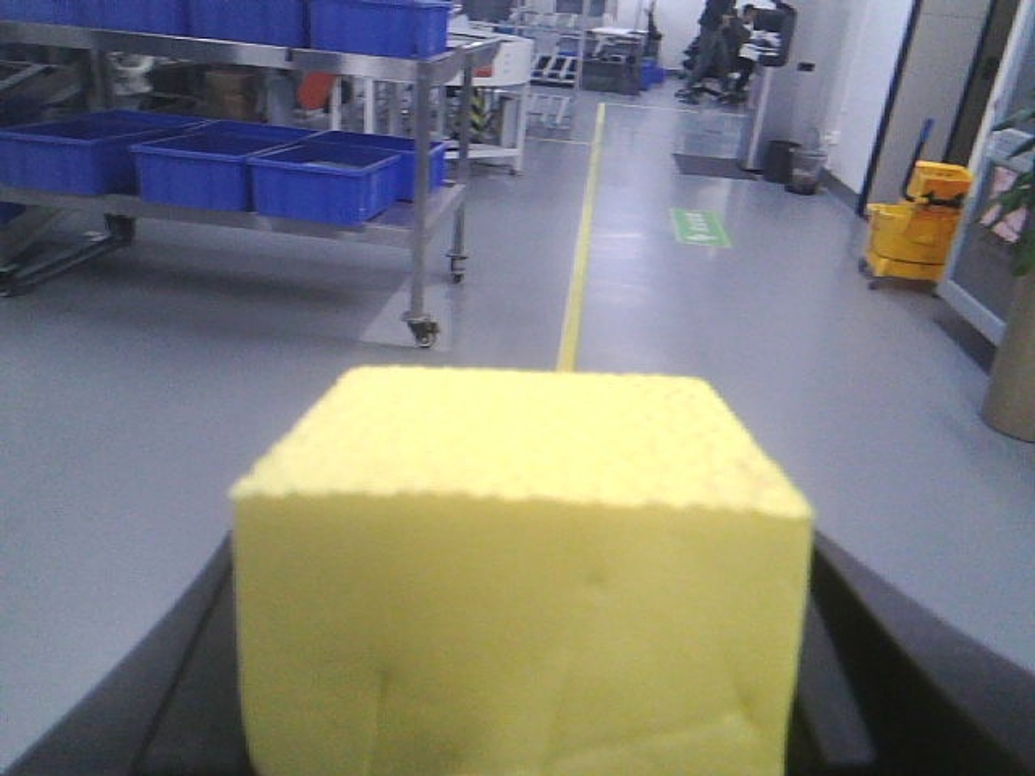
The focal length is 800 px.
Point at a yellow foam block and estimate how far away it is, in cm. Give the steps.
Location: (528, 568)
Opposite edges: (235, 570), (809, 570)
Apparent span = 809 - 235 = 574 px
Physical span ≈ 5.3 cm
Depth = focal length × physical span / apparent span = 800 × 5.3 / 574 = 7.4 cm
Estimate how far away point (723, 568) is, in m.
0.073
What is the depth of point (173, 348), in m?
2.460
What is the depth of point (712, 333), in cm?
292.9
